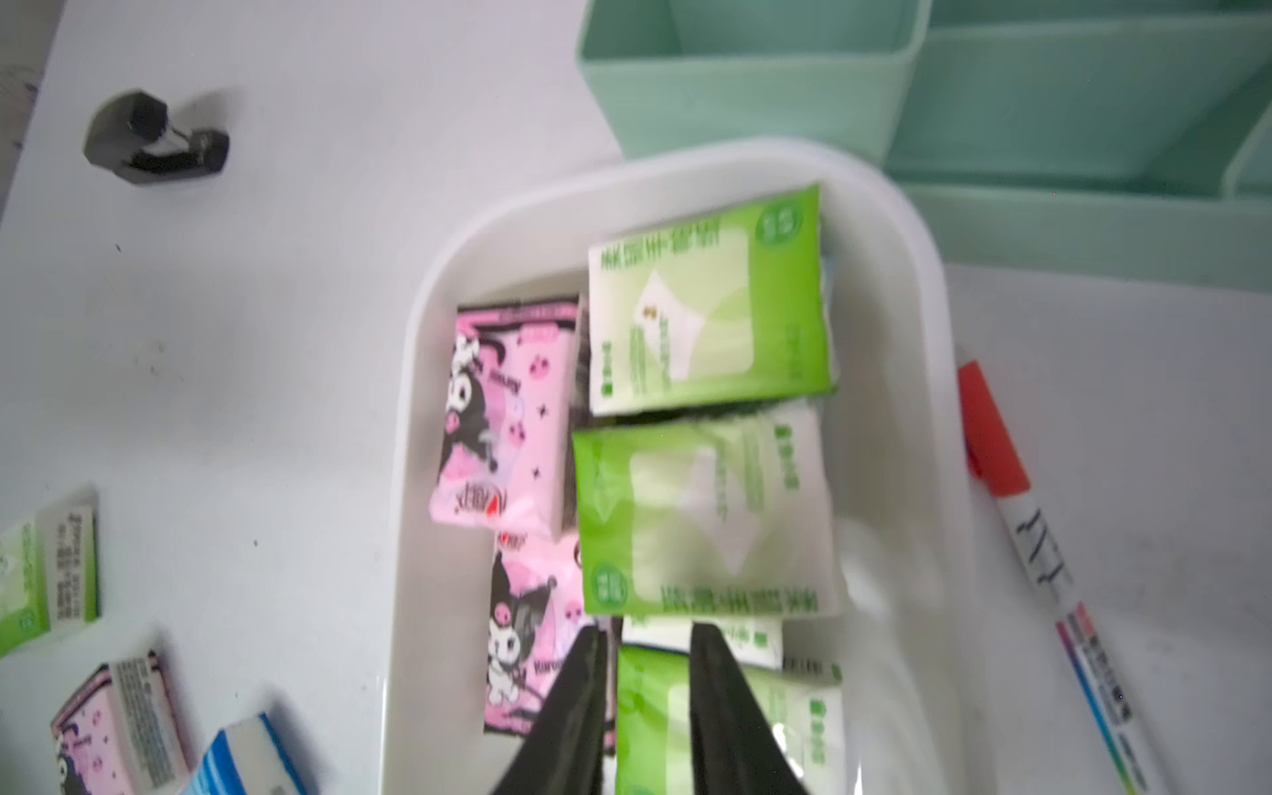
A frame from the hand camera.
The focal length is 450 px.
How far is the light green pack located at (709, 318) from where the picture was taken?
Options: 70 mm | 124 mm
124 mm
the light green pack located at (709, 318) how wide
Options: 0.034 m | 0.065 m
0.065 m
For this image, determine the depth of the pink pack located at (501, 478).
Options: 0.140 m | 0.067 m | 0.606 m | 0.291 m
0.140 m
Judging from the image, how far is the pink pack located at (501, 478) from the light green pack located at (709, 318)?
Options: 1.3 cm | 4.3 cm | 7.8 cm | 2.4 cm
7.8 cm
